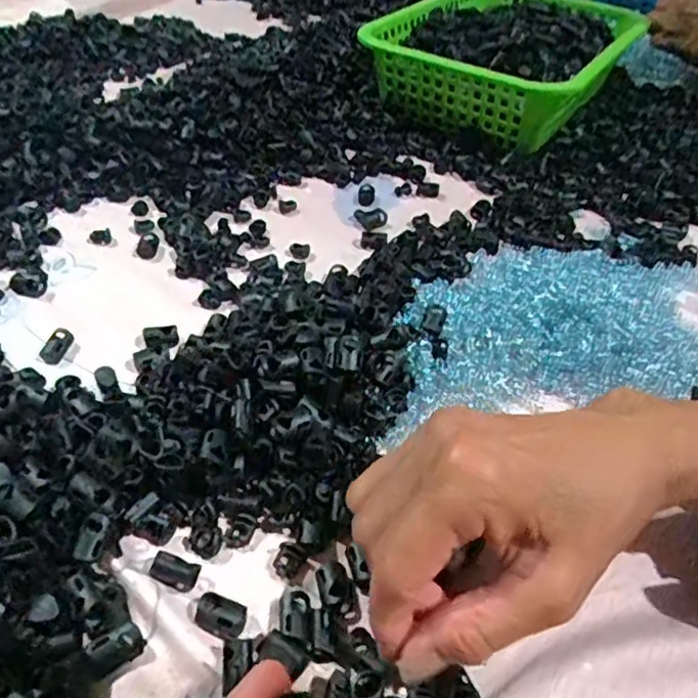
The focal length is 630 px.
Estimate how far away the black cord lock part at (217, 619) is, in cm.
25.8
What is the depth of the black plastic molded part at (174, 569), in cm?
26.8
